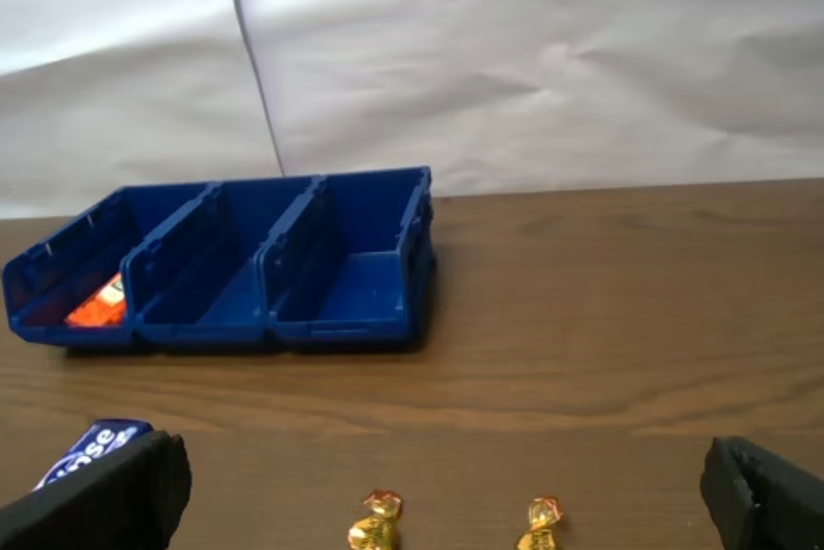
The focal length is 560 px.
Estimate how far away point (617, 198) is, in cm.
57.5
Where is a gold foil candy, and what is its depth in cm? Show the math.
Position in the image: (373, 533)
Endpoints: (353, 527), (398, 531)
Apparent span = sqrt((398 - 353)^2 + (531 - 527)^2) = 45 px
Real span: about 2.1 cm
Depth = focal length * real span / apparent span = 560 * 2.1 / 45 = 26.1 cm
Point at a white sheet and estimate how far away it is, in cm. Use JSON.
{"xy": [85, 91], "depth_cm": 60.4}
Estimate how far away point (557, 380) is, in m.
0.353
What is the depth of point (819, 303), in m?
0.393
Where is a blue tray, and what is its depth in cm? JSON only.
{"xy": [263, 263], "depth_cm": 37.2}
